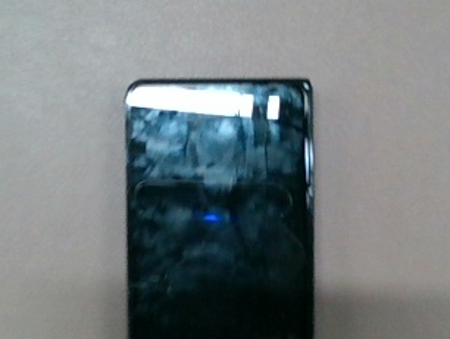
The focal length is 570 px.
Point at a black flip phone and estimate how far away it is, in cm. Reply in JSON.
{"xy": [219, 149], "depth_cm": 21.5}
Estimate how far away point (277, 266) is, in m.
0.216
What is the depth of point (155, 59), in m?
0.229
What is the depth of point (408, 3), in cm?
23.2
